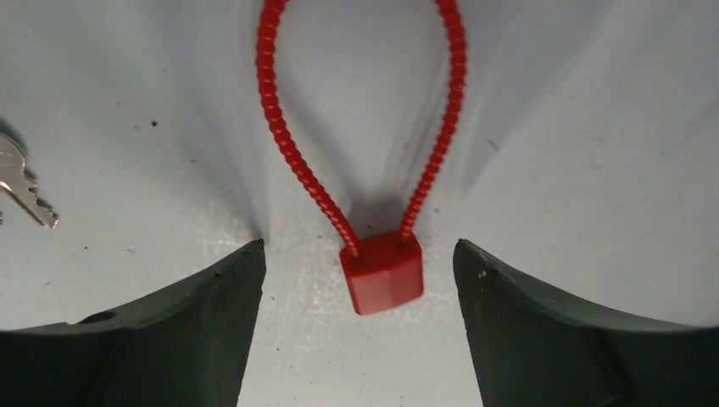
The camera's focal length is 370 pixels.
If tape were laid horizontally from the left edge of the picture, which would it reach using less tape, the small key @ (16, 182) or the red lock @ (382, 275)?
The small key
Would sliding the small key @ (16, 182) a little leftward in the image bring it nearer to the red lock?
No
